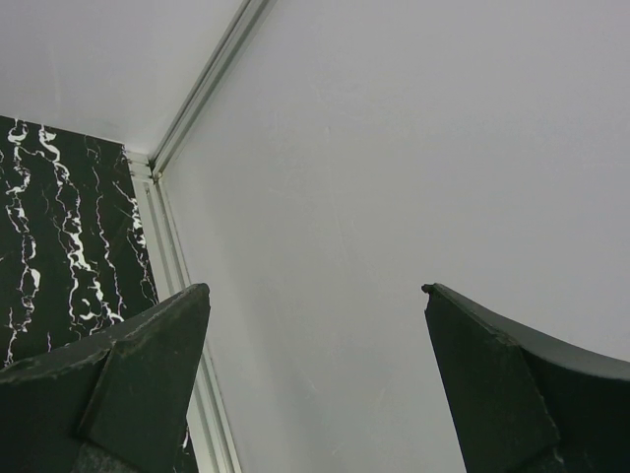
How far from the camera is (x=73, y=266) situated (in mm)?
516

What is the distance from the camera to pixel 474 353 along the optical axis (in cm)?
10.1

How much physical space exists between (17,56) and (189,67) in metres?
0.229

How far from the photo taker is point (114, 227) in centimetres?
59.1

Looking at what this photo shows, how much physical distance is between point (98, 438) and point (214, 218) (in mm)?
575

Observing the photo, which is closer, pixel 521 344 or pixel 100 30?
pixel 521 344

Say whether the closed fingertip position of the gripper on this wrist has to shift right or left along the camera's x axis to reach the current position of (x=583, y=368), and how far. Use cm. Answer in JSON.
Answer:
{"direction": "right", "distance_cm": 4.9}

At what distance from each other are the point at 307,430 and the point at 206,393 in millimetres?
184

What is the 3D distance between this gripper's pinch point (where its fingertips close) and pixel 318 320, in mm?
332

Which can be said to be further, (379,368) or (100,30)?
(100,30)

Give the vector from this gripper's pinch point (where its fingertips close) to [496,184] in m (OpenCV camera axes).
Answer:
(0.158, -0.068, 0.188)

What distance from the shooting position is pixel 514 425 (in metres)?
0.081

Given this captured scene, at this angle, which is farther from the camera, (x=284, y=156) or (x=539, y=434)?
(x=284, y=156)

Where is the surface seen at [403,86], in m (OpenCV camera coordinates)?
(0.089, -0.163, 0.406)

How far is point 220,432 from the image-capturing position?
1.827ft

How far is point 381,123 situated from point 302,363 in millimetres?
303

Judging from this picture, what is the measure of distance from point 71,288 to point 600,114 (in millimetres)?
596

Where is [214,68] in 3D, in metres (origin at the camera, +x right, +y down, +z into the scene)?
(-0.171, -0.281, 0.625)

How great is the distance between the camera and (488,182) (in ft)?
1.121

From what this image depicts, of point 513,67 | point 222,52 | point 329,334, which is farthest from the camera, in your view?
point 222,52

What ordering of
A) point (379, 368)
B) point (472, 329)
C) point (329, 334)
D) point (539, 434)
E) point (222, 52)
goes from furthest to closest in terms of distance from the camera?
point (222, 52)
point (329, 334)
point (379, 368)
point (472, 329)
point (539, 434)

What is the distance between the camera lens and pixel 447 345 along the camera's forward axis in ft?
0.404

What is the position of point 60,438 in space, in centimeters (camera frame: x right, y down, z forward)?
(-4.4, 3.4, 6.5)

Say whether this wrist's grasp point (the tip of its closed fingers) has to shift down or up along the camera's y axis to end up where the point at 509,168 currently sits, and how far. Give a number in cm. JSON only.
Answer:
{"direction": "up", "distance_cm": 8.2}

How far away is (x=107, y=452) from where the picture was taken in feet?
0.260

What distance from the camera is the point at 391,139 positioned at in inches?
16.27

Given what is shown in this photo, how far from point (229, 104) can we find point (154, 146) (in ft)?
0.708
